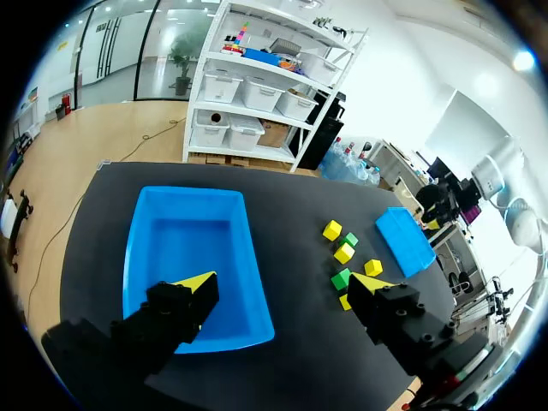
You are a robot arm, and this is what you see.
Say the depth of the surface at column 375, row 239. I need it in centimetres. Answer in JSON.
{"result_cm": 48.6}

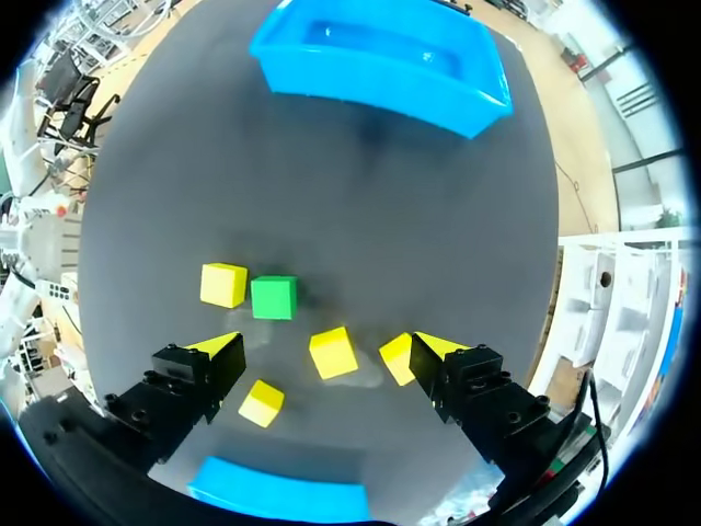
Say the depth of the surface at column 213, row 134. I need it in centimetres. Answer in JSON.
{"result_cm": 19.0}

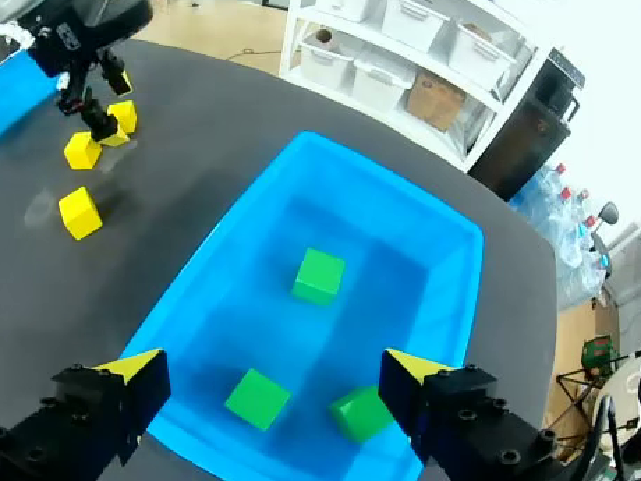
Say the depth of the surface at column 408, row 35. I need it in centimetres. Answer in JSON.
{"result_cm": 103.9}

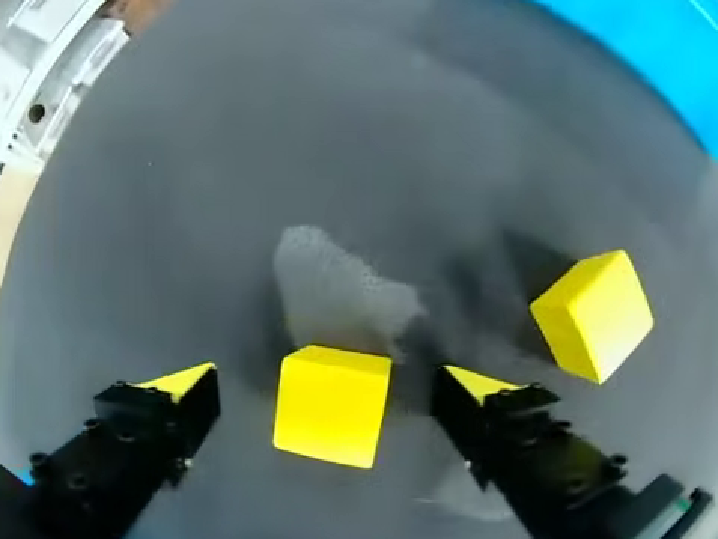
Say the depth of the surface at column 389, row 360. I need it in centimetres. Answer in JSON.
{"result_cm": 10.3}

